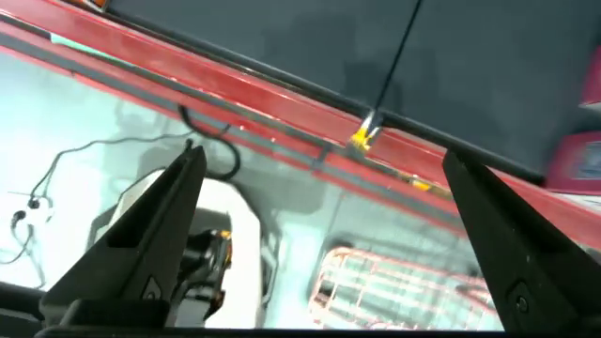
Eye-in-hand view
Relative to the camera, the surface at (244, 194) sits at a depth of 113.8 centimeters.
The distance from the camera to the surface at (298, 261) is 118.2 centimeters.
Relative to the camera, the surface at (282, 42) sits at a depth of 21.8 centimeters.
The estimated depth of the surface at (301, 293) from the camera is 120.8 centimeters.
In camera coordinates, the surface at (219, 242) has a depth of 101.1 centimeters.
